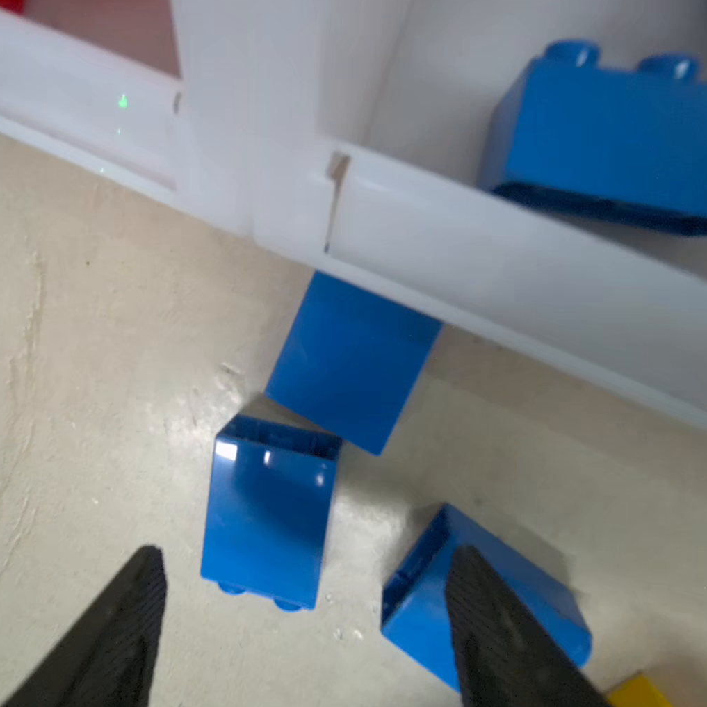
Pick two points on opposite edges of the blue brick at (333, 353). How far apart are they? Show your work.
Actual size ≈ 3.2 cm
Edges: (289, 333), (411, 389)
Size in pixels = √((411 - 289)² + (389 - 333)²) = 134 px
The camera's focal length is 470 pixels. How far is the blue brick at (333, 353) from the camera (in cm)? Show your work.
Distance from the camera = focal length · actual size / size in pixels = 470 · 3.2 / 134 = 11.2 cm
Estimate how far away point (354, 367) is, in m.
0.116
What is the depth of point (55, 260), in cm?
14.3
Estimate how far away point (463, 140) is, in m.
0.113
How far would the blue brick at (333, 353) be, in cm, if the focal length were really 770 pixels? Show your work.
Distance from the camera = focal length · actual size / size in pixels = 770 · 3.2 / 134 = 18.4 cm
